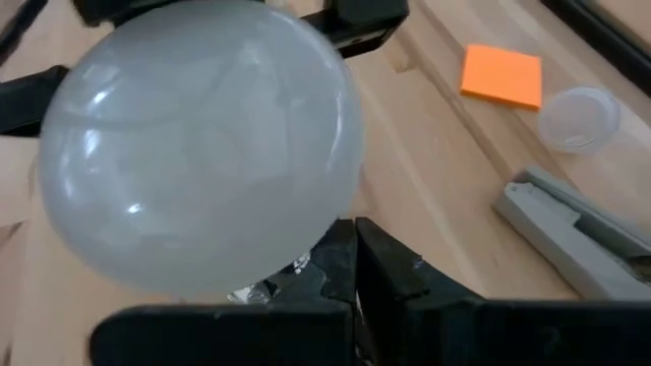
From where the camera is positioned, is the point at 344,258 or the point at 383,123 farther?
the point at 383,123

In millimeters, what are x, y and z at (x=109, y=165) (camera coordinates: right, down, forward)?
(-55, -4, 85)

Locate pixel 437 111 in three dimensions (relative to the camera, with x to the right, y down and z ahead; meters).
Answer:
(0.110, -0.069, 0.321)

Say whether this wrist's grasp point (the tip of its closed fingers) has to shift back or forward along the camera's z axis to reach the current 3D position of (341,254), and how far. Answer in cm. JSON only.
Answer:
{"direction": "back", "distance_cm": 3.1}

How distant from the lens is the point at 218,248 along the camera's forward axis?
0.086 meters

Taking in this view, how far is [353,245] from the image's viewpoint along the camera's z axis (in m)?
0.085

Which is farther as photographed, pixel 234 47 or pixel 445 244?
pixel 445 244

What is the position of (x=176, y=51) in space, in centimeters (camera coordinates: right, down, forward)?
(-4.1, -3.6, 9.0)

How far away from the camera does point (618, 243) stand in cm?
22.7

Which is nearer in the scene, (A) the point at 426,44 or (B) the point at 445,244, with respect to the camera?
(B) the point at 445,244

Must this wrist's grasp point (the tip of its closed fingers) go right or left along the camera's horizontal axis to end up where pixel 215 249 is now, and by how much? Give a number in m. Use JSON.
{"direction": "left", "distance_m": 0.039}

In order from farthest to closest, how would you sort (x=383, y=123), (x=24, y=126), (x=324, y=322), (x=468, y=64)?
1. (x=468, y=64)
2. (x=383, y=123)
3. (x=24, y=126)
4. (x=324, y=322)

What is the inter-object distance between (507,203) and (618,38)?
0.887ft

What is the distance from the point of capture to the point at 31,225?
0.258 m

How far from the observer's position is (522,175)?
0.252 m

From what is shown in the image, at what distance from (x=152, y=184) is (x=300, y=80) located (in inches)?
1.88

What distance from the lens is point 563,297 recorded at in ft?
0.761

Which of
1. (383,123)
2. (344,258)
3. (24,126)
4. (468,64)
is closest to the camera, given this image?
(344,258)

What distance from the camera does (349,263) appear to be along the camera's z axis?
0.243 ft

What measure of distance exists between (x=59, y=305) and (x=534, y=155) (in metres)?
0.393

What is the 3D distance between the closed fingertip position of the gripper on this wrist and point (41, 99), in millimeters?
134

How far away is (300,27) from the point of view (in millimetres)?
95

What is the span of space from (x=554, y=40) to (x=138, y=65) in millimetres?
447

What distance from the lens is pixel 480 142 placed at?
0.302m

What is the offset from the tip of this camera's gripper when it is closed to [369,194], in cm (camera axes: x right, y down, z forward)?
(2.6, -0.8, 16.5)

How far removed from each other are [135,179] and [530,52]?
42.1 centimetres

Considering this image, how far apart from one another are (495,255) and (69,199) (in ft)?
0.847
